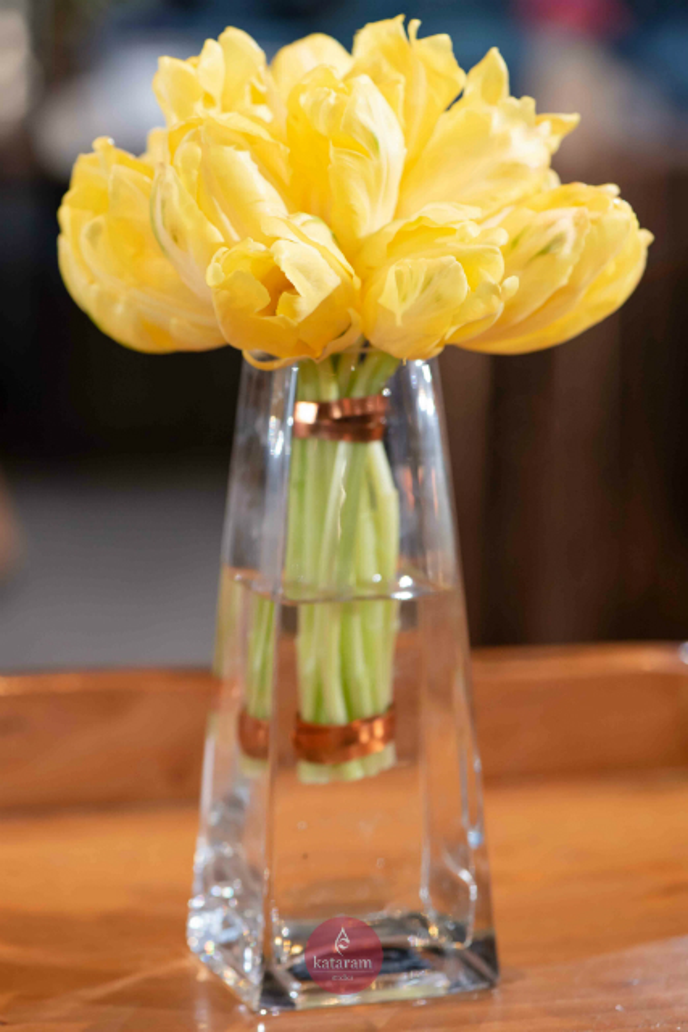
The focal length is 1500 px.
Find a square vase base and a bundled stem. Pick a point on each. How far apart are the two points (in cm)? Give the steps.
Square vase base: at (387, 986), depth ≈ 48.9 cm
Bundled stem: at (337, 571), depth ≈ 48.8 cm
Difference in the image plane ≈ 13.6 cm
Depth difference = 48.9 - 48.8 = 0.1 cm
Distance = sqrt(difference in the image plane^2 + depth difference^2) = sqrt(13.6^2 + 0.1^2) = 13.6 cm
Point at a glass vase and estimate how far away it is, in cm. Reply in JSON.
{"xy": [344, 700], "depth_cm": 49.6}
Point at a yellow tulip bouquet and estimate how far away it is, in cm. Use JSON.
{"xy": [344, 268], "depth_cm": 44.7}
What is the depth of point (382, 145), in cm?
45.1
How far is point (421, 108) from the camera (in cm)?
47.8
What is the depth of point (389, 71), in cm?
48.0
